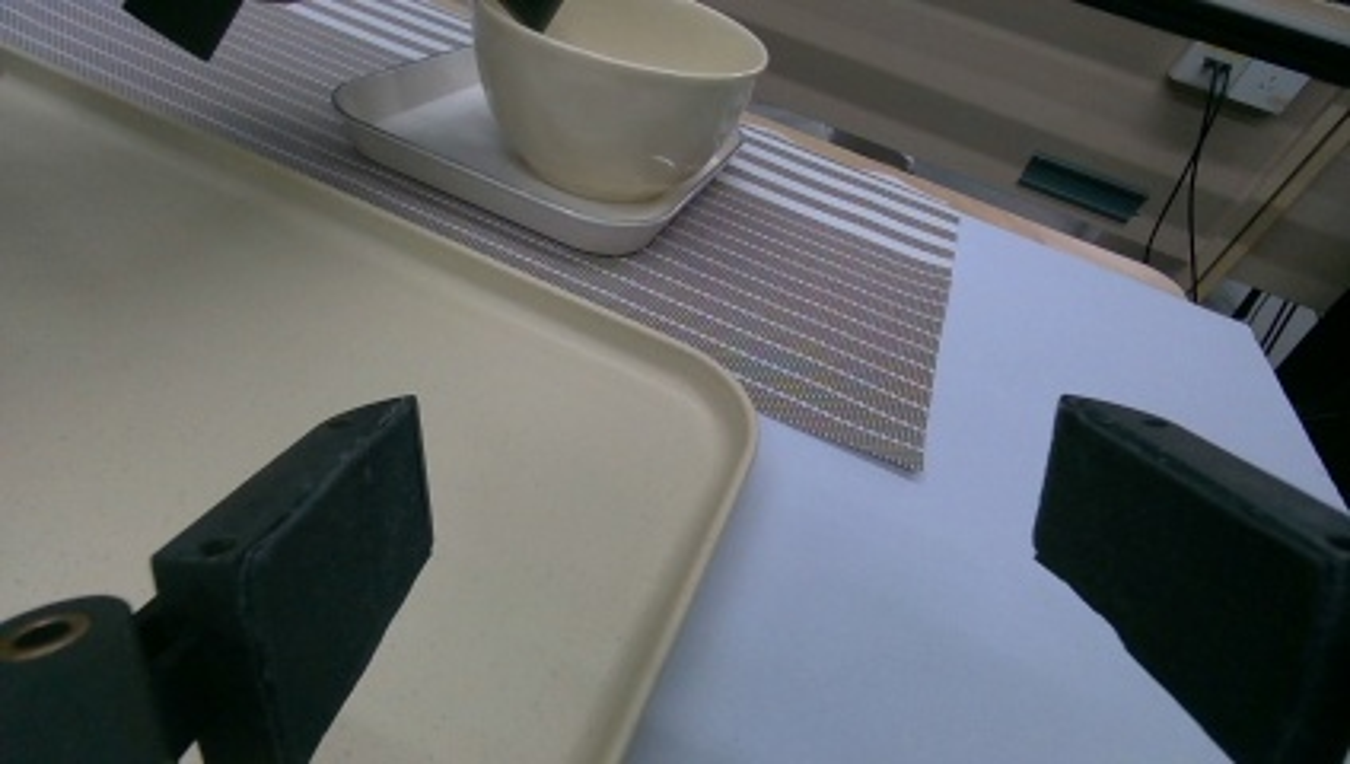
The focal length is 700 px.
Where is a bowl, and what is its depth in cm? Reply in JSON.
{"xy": [616, 90], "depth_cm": 23.8}
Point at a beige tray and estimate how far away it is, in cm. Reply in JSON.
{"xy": [227, 307], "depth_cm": 19.5}
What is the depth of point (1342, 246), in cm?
114.4
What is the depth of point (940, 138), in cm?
131.4
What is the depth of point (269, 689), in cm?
6.1
